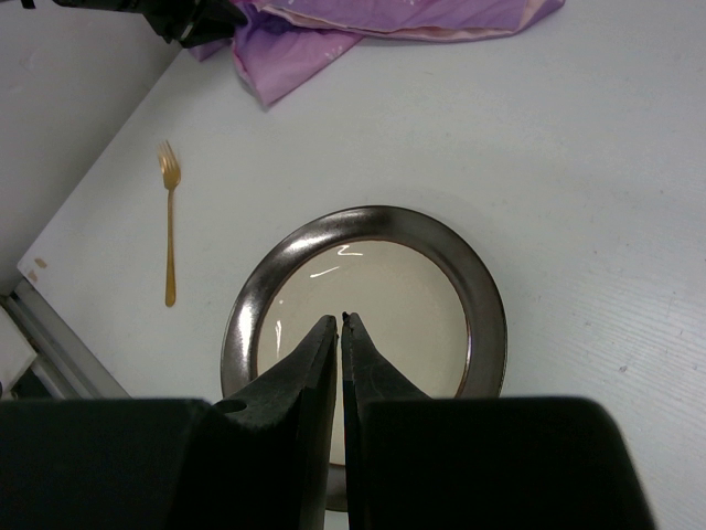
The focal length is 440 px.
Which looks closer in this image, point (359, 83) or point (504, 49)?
point (504, 49)

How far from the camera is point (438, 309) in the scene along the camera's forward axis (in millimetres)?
331

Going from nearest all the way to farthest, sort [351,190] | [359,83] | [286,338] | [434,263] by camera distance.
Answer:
[434,263]
[286,338]
[351,190]
[359,83]

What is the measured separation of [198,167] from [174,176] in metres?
0.033

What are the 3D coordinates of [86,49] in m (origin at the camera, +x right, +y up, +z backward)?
(-0.347, 0.283, -0.557)

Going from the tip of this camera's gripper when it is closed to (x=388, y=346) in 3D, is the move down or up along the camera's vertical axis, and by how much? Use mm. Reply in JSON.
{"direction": "down", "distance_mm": 41}

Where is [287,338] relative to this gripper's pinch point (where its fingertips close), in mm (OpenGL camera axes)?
(-53, -41, -226)

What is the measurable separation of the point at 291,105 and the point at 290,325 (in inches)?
9.90

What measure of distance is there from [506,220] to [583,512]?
32.5 cm

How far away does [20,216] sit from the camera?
576mm

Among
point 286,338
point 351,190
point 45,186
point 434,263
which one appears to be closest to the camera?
point 434,263

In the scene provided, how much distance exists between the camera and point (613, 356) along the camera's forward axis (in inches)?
10.90

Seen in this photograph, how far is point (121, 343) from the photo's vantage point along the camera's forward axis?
44.6 centimetres

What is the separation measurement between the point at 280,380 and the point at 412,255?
267mm

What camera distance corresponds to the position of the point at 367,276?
366mm

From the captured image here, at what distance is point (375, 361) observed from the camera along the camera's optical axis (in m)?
0.101

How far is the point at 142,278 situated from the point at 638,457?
0.464m

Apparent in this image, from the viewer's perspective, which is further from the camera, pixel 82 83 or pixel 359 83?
pixel 82 83

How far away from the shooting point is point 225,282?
1.394 ft

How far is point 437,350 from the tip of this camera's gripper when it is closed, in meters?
0.187

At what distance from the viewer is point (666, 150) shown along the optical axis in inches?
12.12

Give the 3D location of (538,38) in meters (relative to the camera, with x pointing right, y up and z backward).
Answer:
(0.163, 0.205, -0.384)

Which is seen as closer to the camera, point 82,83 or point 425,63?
point 425,63

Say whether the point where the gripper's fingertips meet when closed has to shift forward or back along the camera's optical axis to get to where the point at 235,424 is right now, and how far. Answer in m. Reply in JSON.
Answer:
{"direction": "back", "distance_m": 0.110}

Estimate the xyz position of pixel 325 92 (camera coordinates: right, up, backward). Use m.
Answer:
(-0.031, 0.189, -0.467)

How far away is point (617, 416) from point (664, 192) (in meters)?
0.156

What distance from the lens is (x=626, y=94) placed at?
0.334 m
